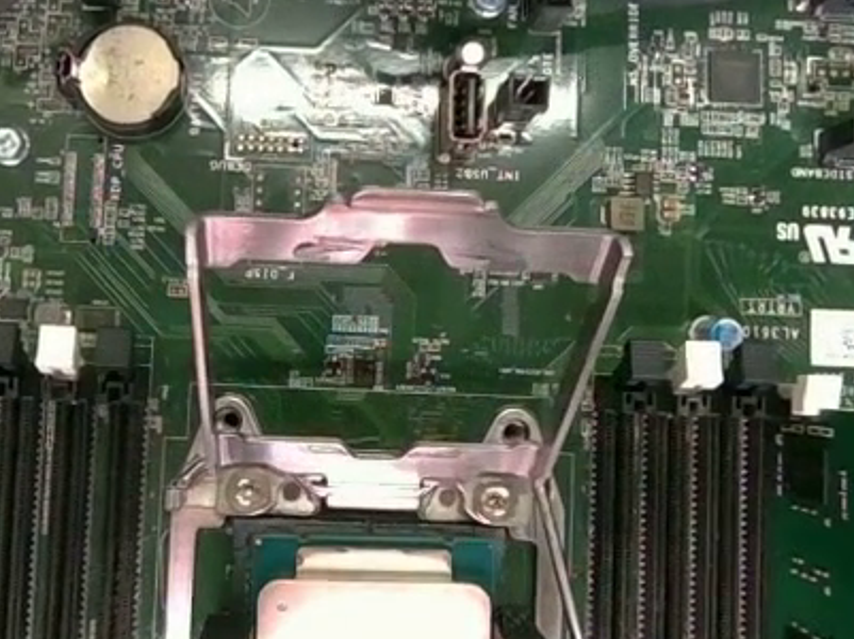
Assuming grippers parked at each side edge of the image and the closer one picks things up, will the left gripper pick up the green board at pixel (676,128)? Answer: no
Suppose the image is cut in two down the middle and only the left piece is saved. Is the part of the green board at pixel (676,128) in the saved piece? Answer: no
